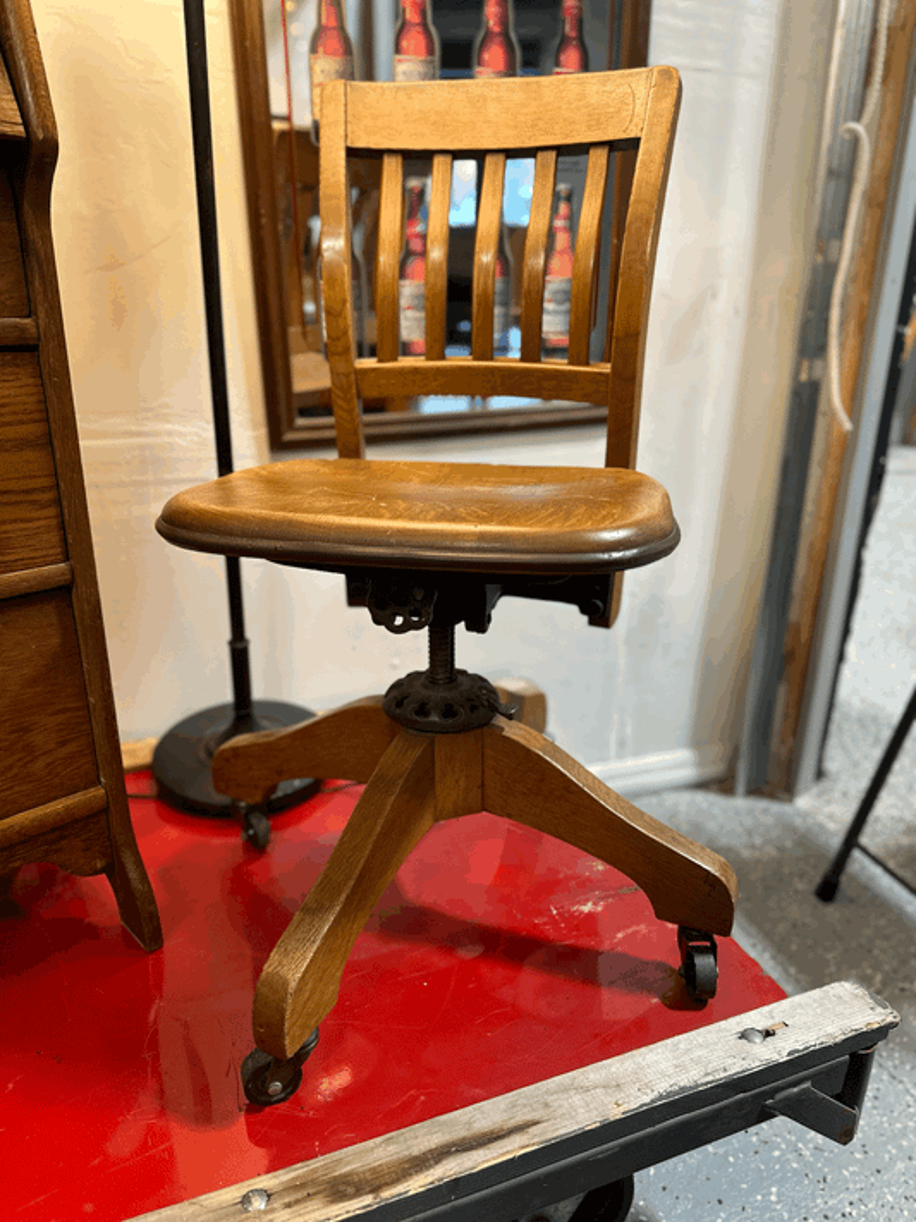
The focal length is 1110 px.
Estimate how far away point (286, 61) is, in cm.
126.9
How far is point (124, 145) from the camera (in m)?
1.249
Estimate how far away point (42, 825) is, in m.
0.937
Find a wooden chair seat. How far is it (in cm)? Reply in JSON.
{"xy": [427, 516], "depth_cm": 83.8}
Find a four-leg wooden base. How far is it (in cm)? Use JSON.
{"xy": [415, 806], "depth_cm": 98.8}
